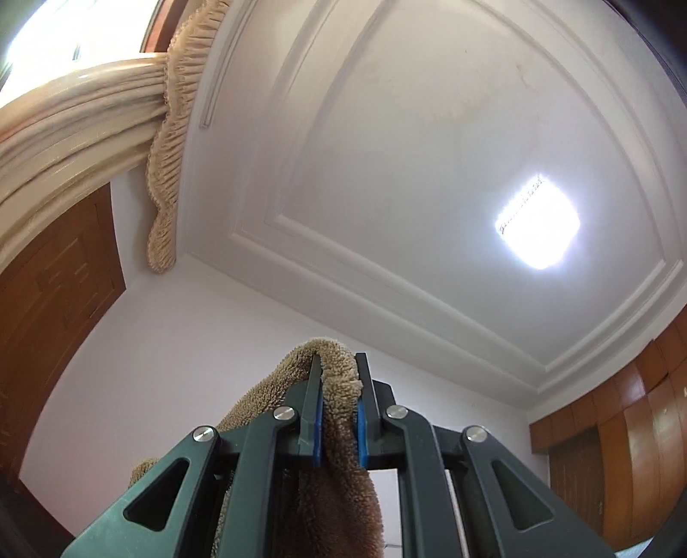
Prompt: How much distance lies between the tan fleece garment at (339, 429) and the beige curtain at (168, 172), point to point? In m, please.
Response: Approx. 1.8 meters

Prompt: I'd like to know which is nearer the camera: the beige curtain at (168, 172) or point (478, 284).
Response: The beige curtain at (168, 172)

Prompt: What's the distance from my viewpoint to point (370, 299)? In m, please.
Response: Approx. 2.1 meters

Prompt: I need to know: is point (512, 104) over 0.7 meters from the camera? (Y/N)
Response: Y

